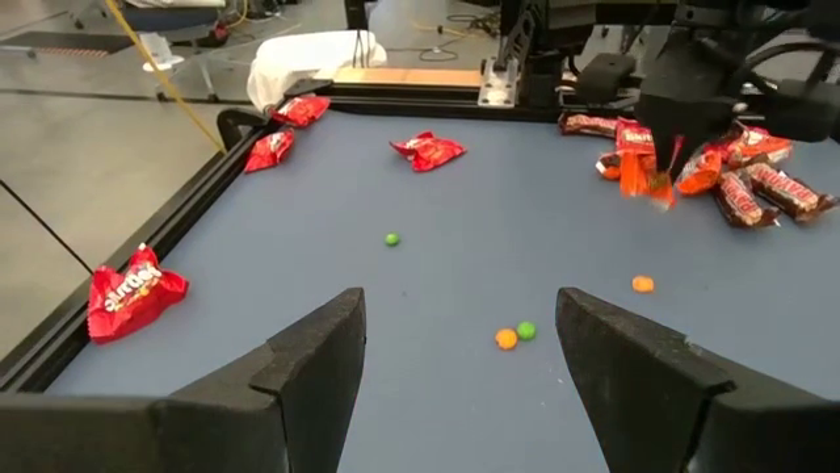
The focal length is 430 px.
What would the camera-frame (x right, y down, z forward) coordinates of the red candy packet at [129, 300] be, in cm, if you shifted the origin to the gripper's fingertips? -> (-25.4, 3.0, 23.9)
